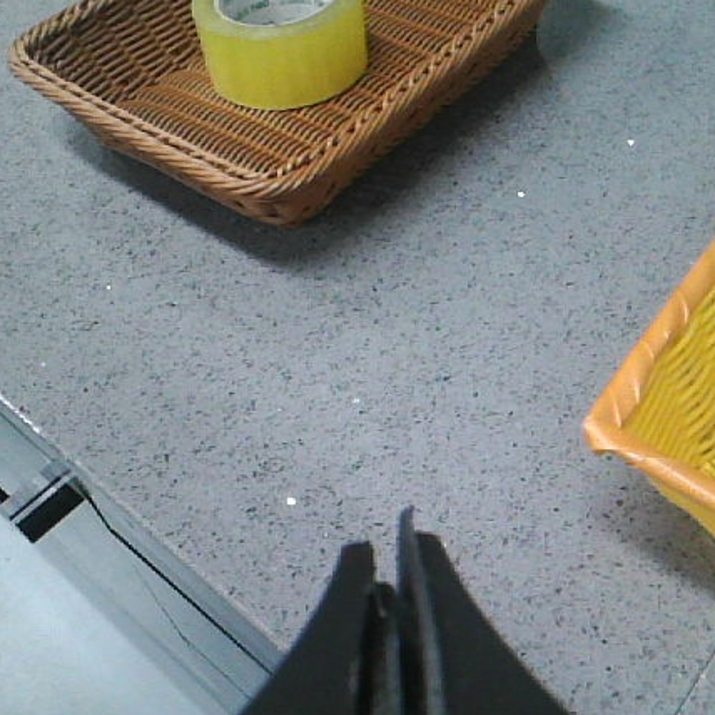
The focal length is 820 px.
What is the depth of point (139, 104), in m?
0.56
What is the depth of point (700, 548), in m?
0.35
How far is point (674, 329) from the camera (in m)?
0.33
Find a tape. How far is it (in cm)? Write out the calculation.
Pixel: (276, 50)
Edges: (204, 52), (366, 52)
Size in pixels = 366 − 204 = 162 px
True size ≈ 10.5 cm
Depth = focal length × true size ÷ size in pixels = 820 × 10.5 ÷ 162 = 53.1 cm
